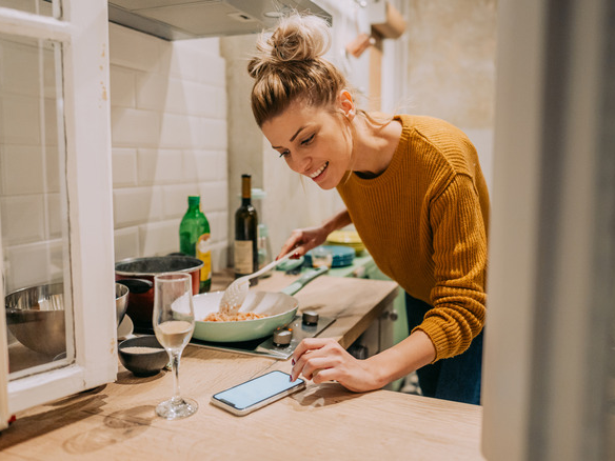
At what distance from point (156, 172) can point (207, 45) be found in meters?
0.56

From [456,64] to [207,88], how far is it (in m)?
2.53

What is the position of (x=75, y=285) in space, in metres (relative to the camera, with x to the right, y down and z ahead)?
(-0.36, 0.09, 0.80)

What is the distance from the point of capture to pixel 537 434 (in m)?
0.41

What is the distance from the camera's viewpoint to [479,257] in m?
1.11

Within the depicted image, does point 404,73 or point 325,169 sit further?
point 404,73

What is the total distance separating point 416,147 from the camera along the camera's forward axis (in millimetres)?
1287

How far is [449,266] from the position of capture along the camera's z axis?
1.12 meters

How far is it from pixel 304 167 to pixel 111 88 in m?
0.68

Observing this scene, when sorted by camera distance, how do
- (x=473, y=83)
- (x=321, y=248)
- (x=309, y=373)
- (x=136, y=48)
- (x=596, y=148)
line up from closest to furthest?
(x=596, y=148) → (x=309, y=373) → (x=136, y=48) → (x=321, y=248) → (x=473, y=83)

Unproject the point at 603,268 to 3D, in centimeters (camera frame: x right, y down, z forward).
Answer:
(20, 3, 36)

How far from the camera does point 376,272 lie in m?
2.47

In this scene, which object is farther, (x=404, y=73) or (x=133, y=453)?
(x=404, y=73)

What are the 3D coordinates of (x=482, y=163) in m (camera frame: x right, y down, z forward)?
(1.25, -0.48, 3.77)

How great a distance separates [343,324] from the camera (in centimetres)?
138

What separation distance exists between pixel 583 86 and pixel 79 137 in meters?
0.67

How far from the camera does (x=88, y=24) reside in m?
0.76

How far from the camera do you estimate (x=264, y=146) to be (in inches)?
82.5

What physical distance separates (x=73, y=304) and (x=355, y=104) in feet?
2.95

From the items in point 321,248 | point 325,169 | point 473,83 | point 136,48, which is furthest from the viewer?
point 473,83

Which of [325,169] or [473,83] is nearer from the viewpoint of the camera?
[325,169]

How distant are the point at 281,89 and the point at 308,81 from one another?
69 millimetres

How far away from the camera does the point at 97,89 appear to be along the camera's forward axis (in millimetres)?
785
